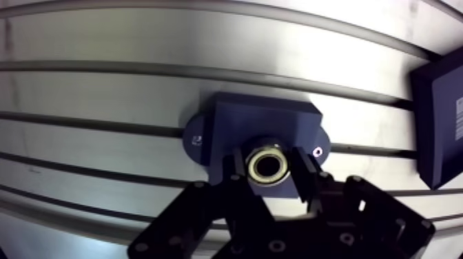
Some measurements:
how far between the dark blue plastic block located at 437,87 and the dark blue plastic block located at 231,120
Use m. 0.168 meters
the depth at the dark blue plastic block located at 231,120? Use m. 0.177 meters
